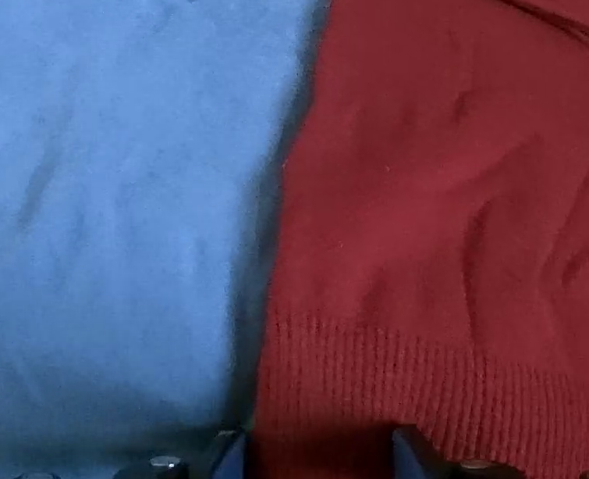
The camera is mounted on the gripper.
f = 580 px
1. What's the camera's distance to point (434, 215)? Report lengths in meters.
0.204 m.
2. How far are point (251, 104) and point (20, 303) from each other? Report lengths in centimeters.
Around 11.2 cm.
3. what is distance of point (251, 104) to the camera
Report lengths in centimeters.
21.4 cm.
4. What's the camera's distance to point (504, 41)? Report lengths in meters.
Depth: 0.307 m.
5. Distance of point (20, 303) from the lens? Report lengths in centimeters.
I'd say 14.6 cm.
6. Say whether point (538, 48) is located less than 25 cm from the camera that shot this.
nope
